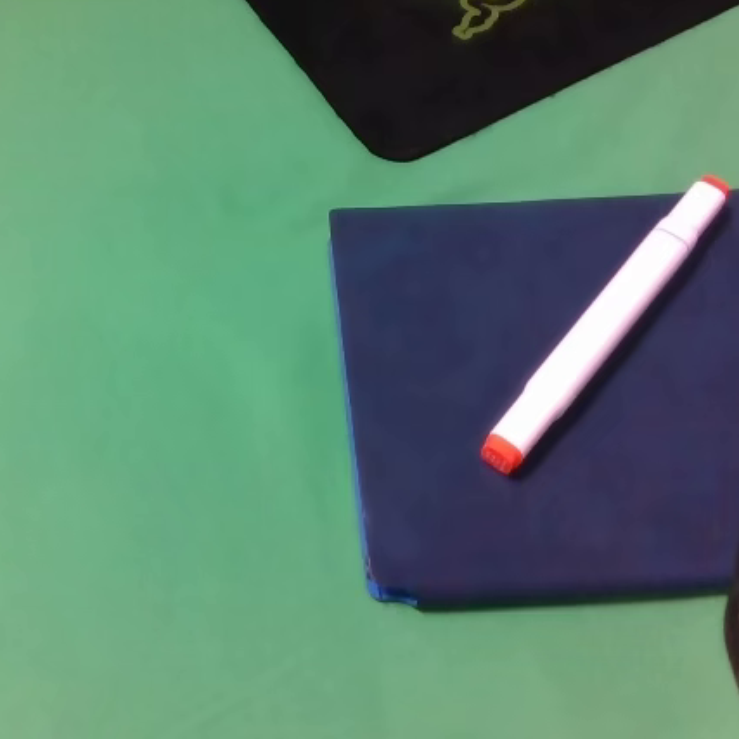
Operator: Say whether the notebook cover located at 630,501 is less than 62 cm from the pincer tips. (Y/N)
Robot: Y
